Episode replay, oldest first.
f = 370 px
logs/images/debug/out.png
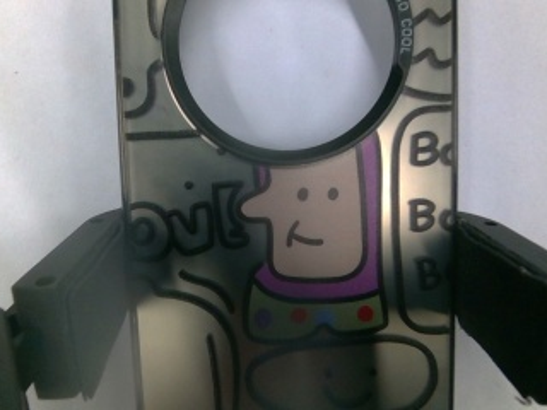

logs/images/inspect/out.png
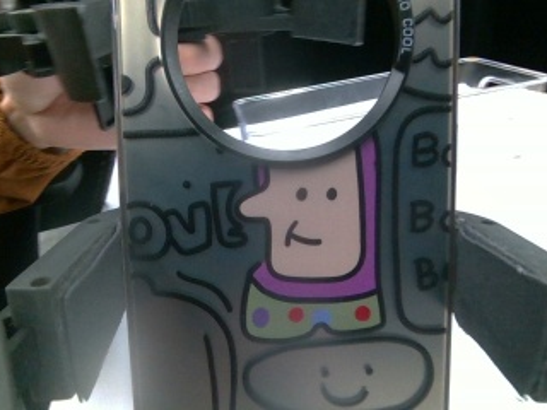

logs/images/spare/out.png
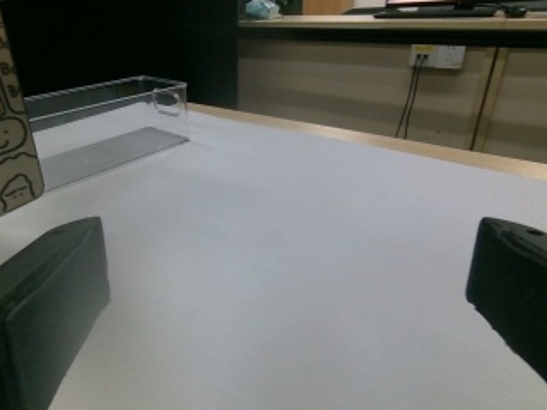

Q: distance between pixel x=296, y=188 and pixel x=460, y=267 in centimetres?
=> 15.6
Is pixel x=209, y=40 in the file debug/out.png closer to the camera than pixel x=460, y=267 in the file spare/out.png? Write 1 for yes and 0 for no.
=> 1
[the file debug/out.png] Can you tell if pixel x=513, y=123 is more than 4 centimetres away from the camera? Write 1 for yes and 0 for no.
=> 1
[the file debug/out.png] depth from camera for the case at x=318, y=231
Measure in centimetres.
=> 7.6
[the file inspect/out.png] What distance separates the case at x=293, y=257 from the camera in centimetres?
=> 7.6
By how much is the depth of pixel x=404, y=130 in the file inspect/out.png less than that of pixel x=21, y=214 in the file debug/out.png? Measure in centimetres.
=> 2.1
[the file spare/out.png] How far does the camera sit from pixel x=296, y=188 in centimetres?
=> 35.5
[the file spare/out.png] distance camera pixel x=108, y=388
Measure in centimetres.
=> 17.2
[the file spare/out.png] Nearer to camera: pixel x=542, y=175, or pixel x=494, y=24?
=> pixel x=542, y=175
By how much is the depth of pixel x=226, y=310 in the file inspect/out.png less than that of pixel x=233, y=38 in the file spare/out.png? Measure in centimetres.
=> 134.0
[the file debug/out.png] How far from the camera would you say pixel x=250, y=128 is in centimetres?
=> 9.5
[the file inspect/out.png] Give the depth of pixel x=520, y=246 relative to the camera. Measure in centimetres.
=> 7.4
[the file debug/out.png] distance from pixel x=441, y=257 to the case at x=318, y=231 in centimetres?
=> 2.6
